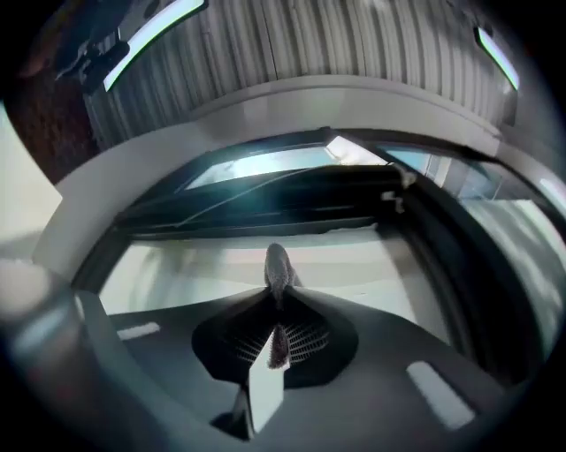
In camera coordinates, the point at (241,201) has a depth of 20 centimeters.
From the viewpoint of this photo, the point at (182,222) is 23 centimeters away.
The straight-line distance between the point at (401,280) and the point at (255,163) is 80 centimeters.
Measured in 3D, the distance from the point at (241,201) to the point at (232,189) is 3 centimeters.
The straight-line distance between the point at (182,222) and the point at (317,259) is 26 centimeters.
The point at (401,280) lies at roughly 15 centimeters from the camera.
